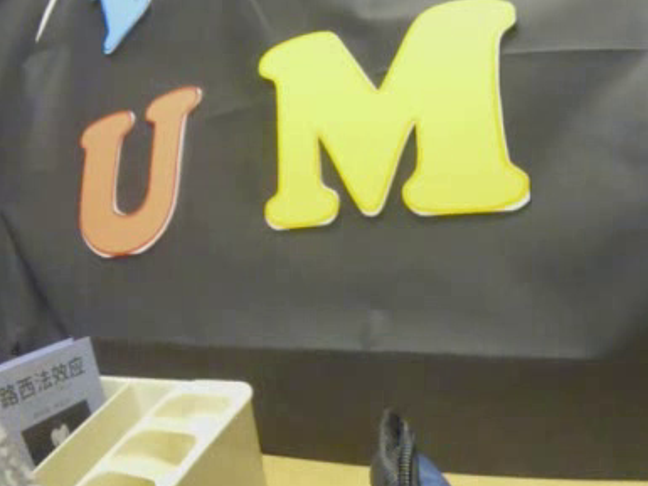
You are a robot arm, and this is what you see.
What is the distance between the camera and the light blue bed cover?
no light blue bed cover in view
Locate a standing book and estimate the distance from the camera (m).
(x=41, y=390), 0.543m
